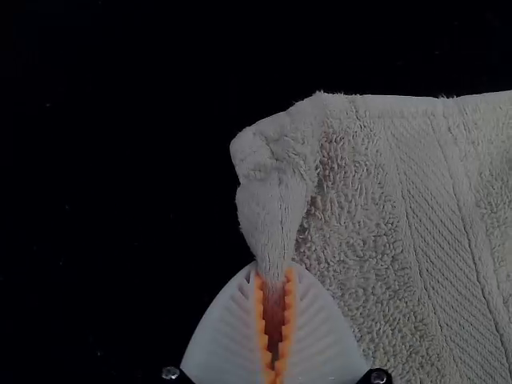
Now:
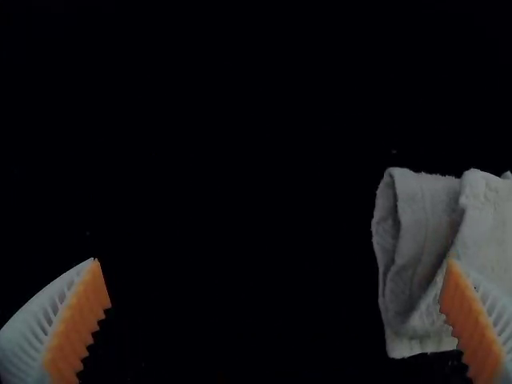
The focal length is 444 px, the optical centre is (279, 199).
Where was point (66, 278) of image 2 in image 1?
on the gripper
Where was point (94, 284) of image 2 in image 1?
on the gripper
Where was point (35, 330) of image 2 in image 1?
on the gripper
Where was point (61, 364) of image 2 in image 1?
on the gripper
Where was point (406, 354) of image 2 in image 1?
out of view
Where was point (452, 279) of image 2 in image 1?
on the gripper
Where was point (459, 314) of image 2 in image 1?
on the gripper
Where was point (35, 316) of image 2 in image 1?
on the gripper
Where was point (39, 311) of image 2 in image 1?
on the gripper
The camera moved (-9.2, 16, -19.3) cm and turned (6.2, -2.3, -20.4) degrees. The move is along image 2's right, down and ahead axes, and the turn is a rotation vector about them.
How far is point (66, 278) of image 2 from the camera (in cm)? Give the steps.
Same point in image 1: it moves with the camera, so can't triangulate
Depth ≈ 10.7 cm
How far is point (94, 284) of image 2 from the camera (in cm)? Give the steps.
Same point in image 1: it moves with the camera, so can't triangulate
Depth ≈ 11.3 cm
